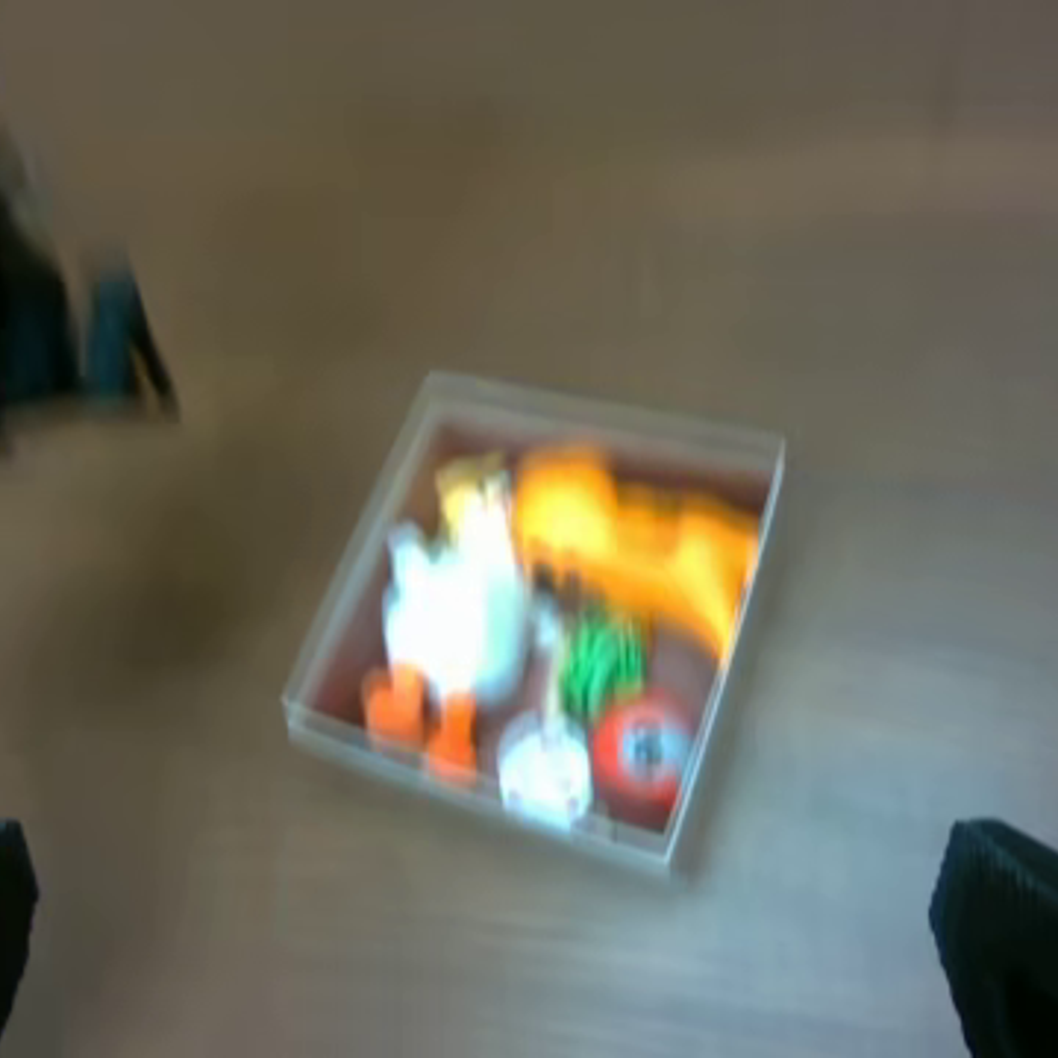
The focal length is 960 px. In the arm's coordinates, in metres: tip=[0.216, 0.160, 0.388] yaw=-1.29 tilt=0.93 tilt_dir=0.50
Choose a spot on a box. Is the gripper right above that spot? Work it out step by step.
Box: pixel (480, 415)
Going straight down, the gripper lands at: (707, 979)
Offset right in the picture: about -0.088 m
Offset up in the picture: about 0.275 m
Picture right, in the arm's axes = (cos(yaw), sin(yaw)) = (cos(-1.29), sin(-1.29)) = (0.277, -0.961)
Picture up, in the arm's axes = (-sin(yaw), cos(yaw)) = (0.961, 0.277)
Move = offset right * picture right + offset up * picture up = -0.088 * (0.277, -0.961) + 0.275 * (0.961, 0.277) = (0.240, 0.161) m
New position = tip + move = (0.216, 0.160) + (0.240, 0.161) = (0.456, 0.321) m
Distance to move = sqrt(0.240^2 + 0.161^2) = 0.289 m
Lined up (within 0.02 m)? 0.289 >= 0.02, so no
